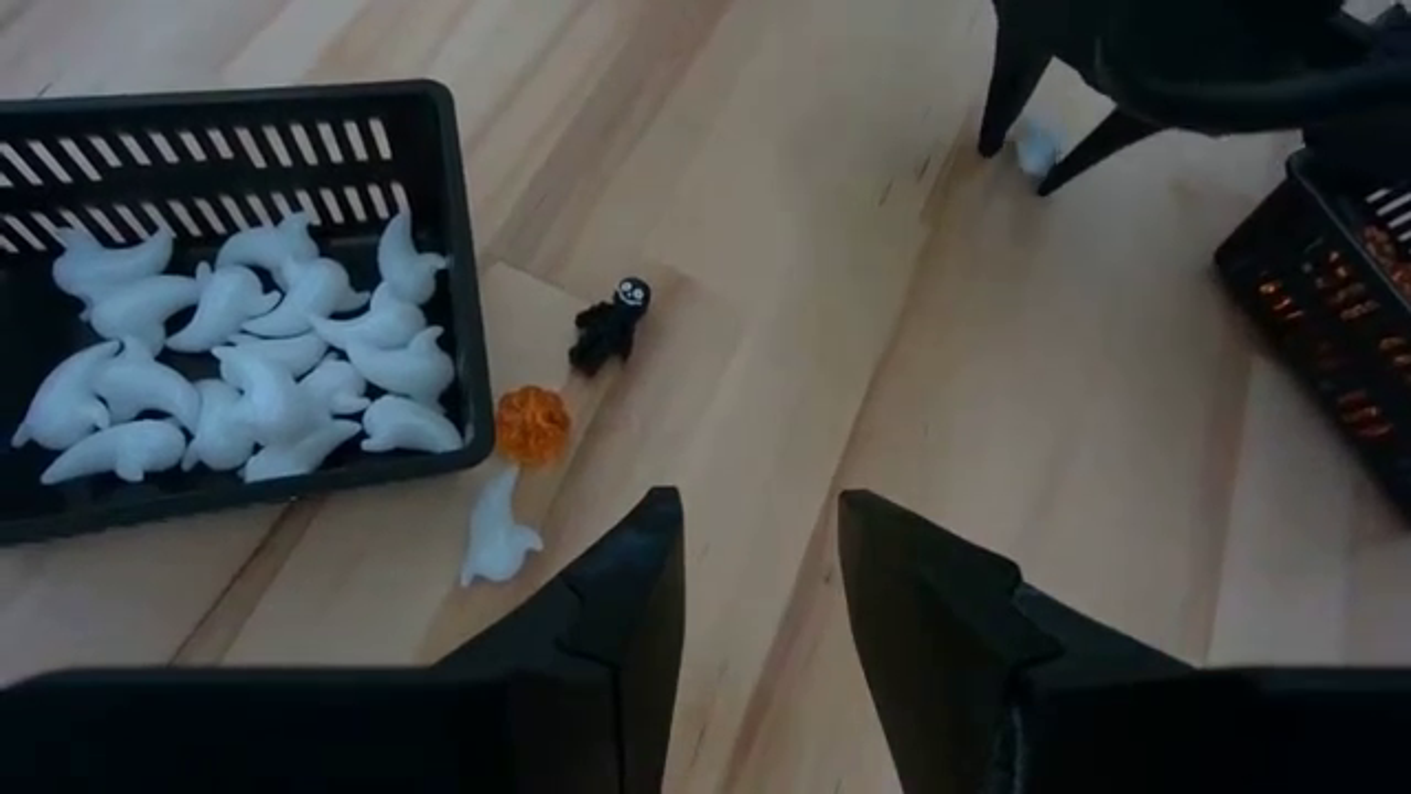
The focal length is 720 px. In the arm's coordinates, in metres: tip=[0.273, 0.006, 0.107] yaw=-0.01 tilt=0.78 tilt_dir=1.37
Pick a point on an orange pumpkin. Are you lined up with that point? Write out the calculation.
Orange pumpkin: pixel (534, 424)
Where the gripper would land if it went straight down: (677, 618)
Error right in the picture ≈ -0.047 m
Error up in the picture ≈ 0.056 m
Picture right, in the arm's axes = (cos(yaw), sin(yaw)) = (cos(-0.01), sin(-0.01)) = (1.000, -0.010)
Picture up, in the arm's axes = (-sin(yaw), cos(yaw)) = (0.010, 1.000)
Move = error right × picture right + error up × picture up = -0.047 × (1.000, -0.010) + 0.056 × (0.010, 1.000) = (-0.046, 0.056) m
Goal = tip + move = (0.273, 0.006) + (-0.046, 0.056) = (0.227, 0.062) m
Distance to move = √((-0.046)² + 0.056²) = 0.072 m
Lined up (within 0.02 m)? 0.072 ≥ 0.02, so no
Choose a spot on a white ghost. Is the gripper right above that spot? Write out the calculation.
White ghost: pixel (497, 532)
Where the gripper would land if it went straight down: (677, 618)
Error right in the picture ≈ -0.054 m
Error up in the picture ≈ 0.022 m
Picture right, in the arm's axes = (cos(yaw), sin(yaw)) = (cos(-0.01), sin(-0.01)) = (1.000, -0.010)
Picture up, in the arm's axes = (-sin(yaw), cos(yaw)) = (0.010, 1.000)
Move = error right × picture right + error up × picture up = -0.054 × (1.000, -0.010) + 0.022 × (0.010, 1.000) = (-0.054, 0.023) m
Goal = tip + move = (0.273, 0.006) + (-0.054, 0.023) = (0.219, 0.029) m
Distance to move = √((-0.054)² + 0.023²) = 0.059 m
Lined up (within 0.02 m)? 0.059 ≥ 0.02, so no
